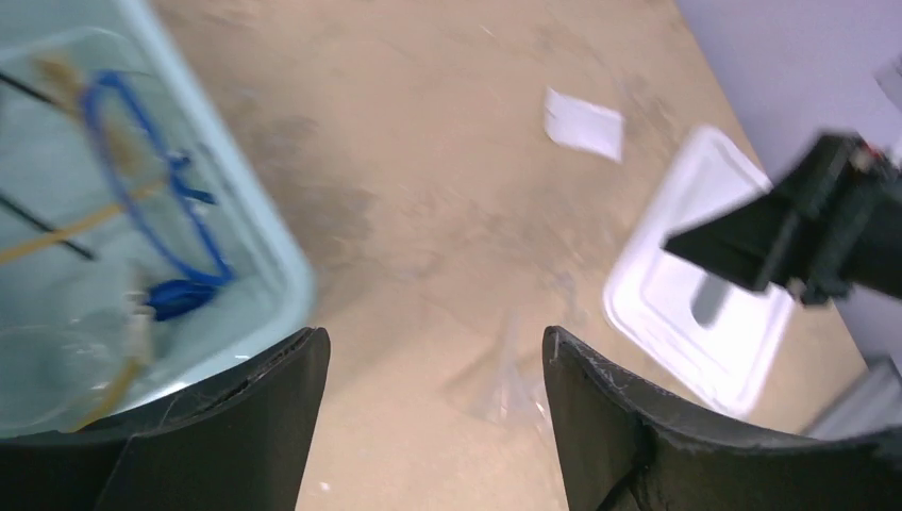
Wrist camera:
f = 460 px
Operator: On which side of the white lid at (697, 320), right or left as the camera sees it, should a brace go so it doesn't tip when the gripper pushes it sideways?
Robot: right
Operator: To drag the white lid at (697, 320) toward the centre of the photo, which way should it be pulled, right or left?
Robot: left
